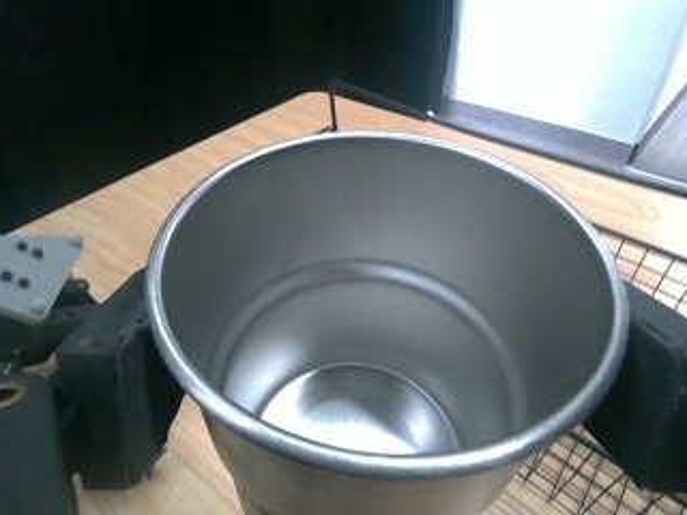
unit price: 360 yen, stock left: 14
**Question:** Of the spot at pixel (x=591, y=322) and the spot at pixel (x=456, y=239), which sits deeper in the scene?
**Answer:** The spot at pixel (x=456, y=239)

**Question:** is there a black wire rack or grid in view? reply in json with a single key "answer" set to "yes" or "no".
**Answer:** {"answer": "yes"}

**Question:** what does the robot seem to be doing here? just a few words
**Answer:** gripping a metal cup

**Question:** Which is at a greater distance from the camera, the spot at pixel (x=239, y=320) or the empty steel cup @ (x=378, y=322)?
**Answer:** The empty steel cup @ (x=378, y=322)

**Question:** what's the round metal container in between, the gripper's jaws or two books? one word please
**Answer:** jaws

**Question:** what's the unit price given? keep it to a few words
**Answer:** 360 yen

